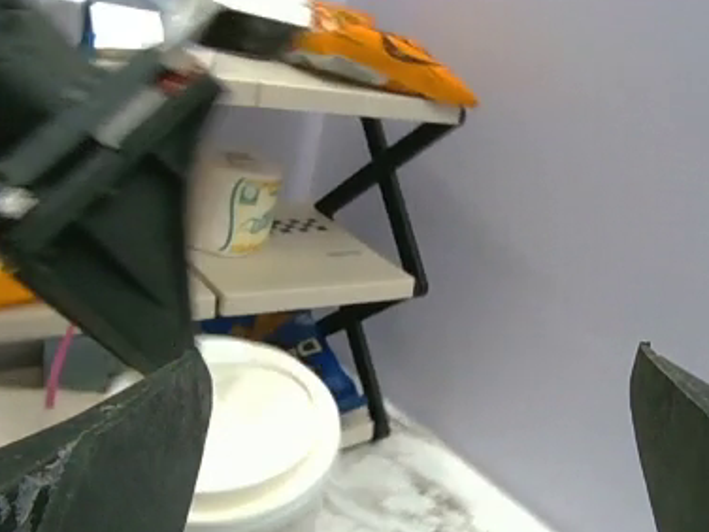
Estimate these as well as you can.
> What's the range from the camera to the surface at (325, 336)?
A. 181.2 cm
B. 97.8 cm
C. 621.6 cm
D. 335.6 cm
B. 97.8 cm
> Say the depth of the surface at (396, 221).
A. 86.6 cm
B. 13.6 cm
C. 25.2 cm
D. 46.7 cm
A. 86.6 cm
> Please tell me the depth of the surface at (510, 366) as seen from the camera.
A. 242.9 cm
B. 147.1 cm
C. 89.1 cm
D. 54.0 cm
C. 89.1 cm
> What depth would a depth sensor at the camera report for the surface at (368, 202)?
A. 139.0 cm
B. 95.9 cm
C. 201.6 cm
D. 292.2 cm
B. 95.9 cm
